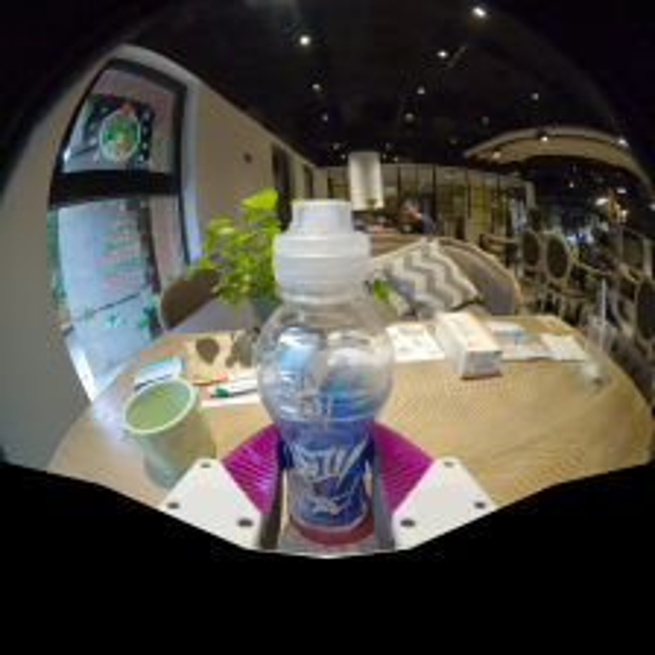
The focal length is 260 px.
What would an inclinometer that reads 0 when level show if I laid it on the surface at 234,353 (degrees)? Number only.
26
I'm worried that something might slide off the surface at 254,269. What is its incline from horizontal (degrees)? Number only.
62
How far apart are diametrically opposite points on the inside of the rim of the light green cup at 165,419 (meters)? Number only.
0.092
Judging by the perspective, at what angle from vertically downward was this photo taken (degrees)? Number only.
65
